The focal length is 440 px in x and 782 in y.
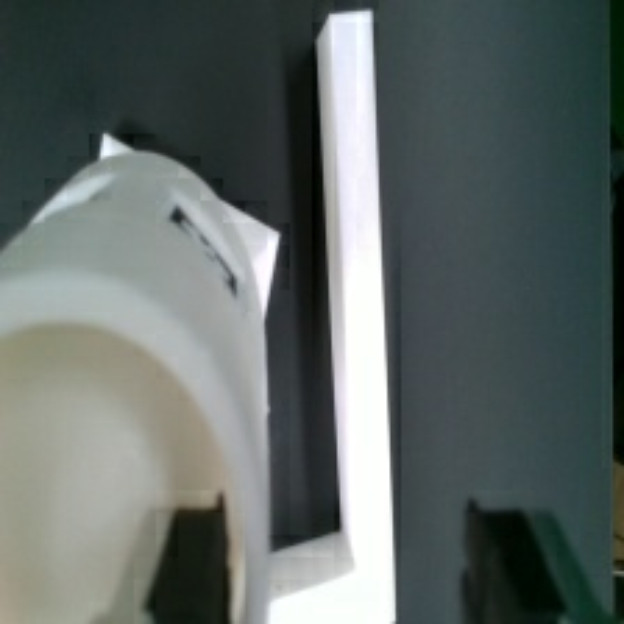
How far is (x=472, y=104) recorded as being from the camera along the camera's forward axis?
0.25 metres

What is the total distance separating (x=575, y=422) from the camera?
0.28m

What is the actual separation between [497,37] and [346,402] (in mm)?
146

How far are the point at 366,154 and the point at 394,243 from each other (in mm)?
49

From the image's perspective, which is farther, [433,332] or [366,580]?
[433,332]

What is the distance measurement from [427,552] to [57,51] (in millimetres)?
244

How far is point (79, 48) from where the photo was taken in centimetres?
20.7

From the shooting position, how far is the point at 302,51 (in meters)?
0.23

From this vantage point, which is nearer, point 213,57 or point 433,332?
point 213,57

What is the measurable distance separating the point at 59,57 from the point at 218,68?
0.07m

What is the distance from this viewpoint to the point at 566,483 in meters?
0.28

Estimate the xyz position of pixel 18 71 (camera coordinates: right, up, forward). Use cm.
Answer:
(-13.7, 6.1, 20.2)

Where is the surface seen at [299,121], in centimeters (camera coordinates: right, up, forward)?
(-0.9, 5.4, 22.9)

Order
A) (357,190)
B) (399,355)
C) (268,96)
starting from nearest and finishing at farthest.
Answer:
1. (357,190)
2. (268,96)
3. (399,355)

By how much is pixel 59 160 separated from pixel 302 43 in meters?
0.12

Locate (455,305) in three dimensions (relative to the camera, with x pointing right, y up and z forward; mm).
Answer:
(80, 1, 254)

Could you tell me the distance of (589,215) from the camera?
0.881 feet

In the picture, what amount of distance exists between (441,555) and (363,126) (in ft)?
0.50

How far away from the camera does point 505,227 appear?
257 mm

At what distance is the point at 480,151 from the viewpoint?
0.824ft

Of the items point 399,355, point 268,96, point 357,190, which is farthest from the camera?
point 399,355

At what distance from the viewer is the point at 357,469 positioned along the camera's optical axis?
0.705 feet

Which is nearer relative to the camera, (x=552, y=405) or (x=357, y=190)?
(x=357, y=190)
